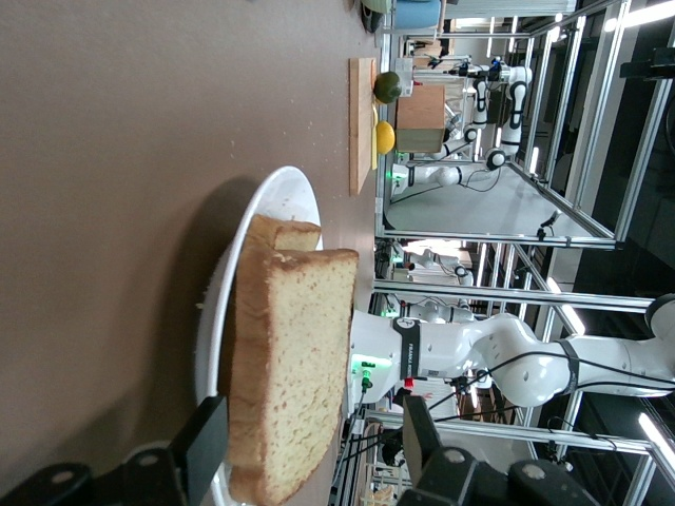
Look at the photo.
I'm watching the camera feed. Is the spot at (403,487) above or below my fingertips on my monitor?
Below.
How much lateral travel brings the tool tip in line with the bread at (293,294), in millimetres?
14mm to the left.
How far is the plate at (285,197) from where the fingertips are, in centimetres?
15.1cm.
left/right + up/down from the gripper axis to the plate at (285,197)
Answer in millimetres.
27mm to the left / 92mm up.
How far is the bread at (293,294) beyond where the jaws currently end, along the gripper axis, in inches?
1.8in.
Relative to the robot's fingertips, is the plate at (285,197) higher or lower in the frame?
Higher.
